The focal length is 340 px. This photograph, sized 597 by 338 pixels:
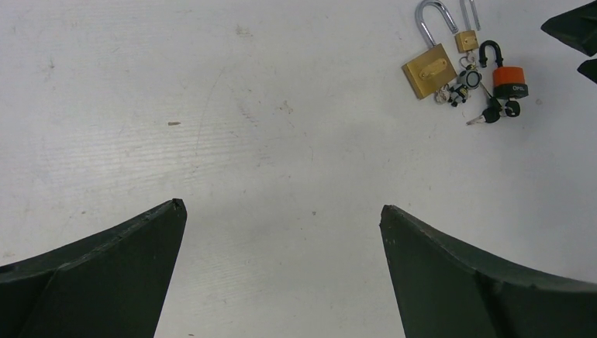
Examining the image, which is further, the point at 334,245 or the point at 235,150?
the point at 334,245

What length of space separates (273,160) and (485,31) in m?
0.371

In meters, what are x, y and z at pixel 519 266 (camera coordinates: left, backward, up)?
(-0.055, -0.084, -0.024)

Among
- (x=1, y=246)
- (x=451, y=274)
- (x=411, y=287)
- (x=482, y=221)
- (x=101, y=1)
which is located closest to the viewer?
(x=451, y=274)

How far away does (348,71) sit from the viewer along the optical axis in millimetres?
419

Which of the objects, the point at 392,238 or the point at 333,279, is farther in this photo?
the point at 333,279

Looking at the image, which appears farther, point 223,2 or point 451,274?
point 223,2

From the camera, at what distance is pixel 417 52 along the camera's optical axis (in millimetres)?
452

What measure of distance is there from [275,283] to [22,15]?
1.223ft

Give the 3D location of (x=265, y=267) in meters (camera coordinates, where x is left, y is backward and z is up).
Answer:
(0.037, -0.378, -0.111)

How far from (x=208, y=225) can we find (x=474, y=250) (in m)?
0.308

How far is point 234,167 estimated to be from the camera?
372 mm

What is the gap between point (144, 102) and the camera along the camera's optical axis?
1.135 feet

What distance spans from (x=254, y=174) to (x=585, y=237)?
1.775 ft

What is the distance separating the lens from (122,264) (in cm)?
9.7

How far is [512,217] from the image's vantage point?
491mm

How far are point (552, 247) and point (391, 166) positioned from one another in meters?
0.307

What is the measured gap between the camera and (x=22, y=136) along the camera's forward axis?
0.311 m

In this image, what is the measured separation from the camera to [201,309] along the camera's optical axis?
35.4 cm

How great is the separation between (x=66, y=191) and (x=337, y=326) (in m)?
0.331

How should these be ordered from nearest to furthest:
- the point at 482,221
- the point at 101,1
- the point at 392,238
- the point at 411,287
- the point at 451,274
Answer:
the point at 451,274 → the point at 411,287 → the point at 392,238 → the point at 101,1 → the point at 482,221

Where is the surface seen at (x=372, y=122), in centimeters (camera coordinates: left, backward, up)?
(-9.3, -42.6, 5.8)

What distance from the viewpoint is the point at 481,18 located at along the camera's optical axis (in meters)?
0.488
